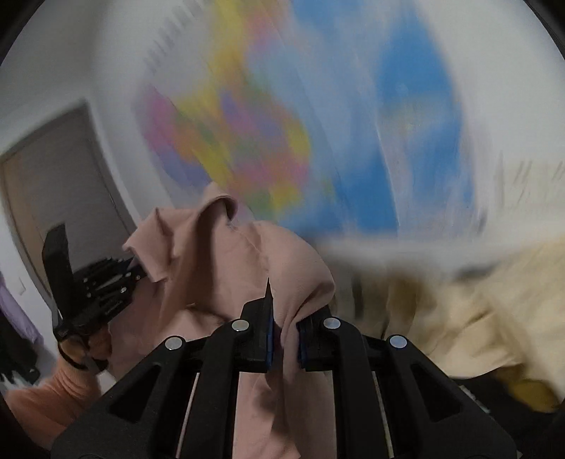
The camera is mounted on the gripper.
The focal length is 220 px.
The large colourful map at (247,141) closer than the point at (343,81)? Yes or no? no
